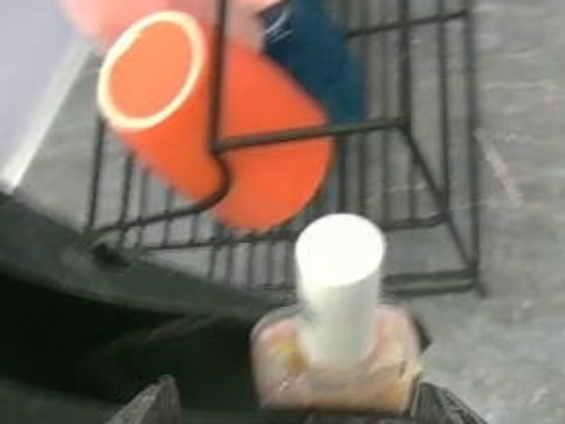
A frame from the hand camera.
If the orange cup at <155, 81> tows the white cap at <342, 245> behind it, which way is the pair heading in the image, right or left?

left

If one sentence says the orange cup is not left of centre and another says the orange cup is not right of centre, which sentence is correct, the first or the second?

the second

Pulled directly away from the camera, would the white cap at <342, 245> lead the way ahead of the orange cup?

no

